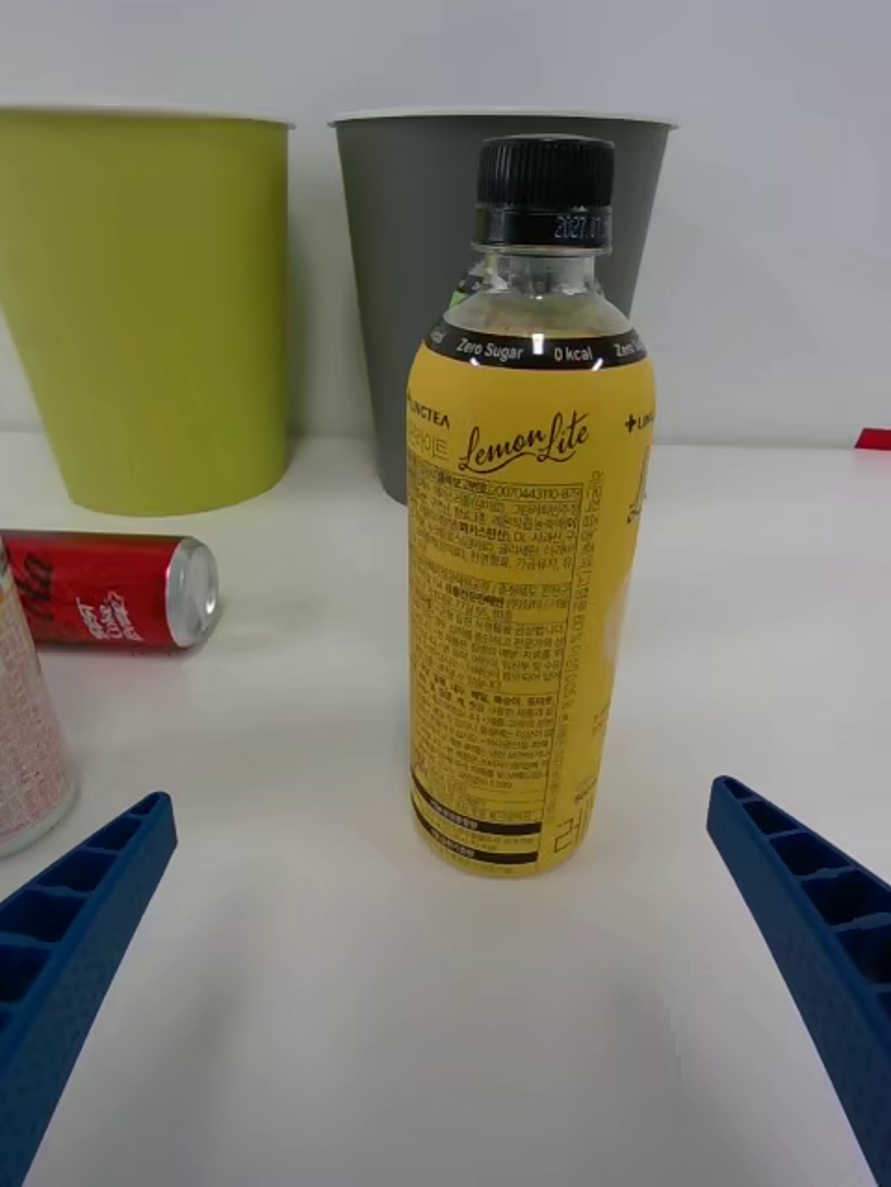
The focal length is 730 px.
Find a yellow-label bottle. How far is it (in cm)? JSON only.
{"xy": [529, 431], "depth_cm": 16.0}
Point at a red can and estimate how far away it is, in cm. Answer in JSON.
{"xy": [60, 587], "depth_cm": 32.9}
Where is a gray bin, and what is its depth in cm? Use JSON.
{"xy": [409, 195], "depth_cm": 38.6}
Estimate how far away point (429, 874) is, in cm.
24.4
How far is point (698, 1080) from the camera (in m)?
0.189
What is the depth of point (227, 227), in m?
0.418
